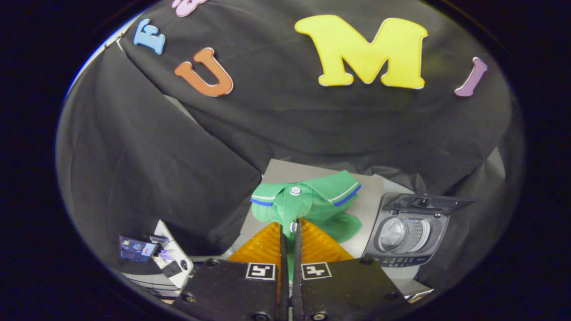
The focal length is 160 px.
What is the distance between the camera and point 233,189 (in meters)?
1.278

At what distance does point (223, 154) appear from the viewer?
111.2 centimetres

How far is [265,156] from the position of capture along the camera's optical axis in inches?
50.60

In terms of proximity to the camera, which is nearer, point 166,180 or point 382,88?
point 382,88

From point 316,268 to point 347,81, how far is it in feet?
1.805

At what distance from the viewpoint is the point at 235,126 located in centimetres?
97.0

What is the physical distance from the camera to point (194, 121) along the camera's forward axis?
2.982ft

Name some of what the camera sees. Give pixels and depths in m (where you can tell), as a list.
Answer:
- small washing machine (406, 234)
- green shirt (312, 202)
- grey tabletop (366, 210): 0.361 m

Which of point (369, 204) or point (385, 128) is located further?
point (385, 128)

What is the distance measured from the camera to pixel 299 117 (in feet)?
2.445

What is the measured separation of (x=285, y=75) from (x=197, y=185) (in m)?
0.971

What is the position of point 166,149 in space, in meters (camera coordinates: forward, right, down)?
(0.748, -0.720, -0.073)

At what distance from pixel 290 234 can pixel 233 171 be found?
3.891 feet

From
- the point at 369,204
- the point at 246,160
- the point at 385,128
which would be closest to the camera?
the point at 369,204

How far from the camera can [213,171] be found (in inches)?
42.59

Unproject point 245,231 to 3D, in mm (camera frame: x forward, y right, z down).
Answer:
(455, -131, 265)

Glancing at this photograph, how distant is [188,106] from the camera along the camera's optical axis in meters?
0.788

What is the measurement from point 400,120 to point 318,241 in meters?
0.708
